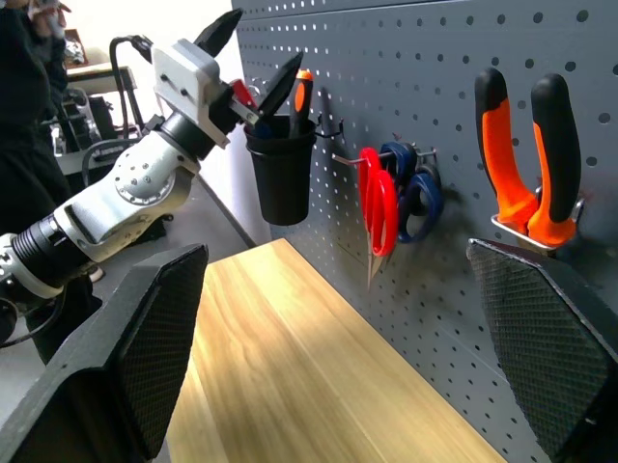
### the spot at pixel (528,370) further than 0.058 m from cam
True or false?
true

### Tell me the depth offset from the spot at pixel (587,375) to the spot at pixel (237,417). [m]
0.392 m

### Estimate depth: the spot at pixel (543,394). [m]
0.072 m

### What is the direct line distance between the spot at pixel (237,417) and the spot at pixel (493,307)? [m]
0.436 m

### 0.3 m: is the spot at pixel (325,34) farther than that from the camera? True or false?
true

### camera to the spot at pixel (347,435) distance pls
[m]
0.413 m

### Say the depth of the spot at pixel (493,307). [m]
0.091 m

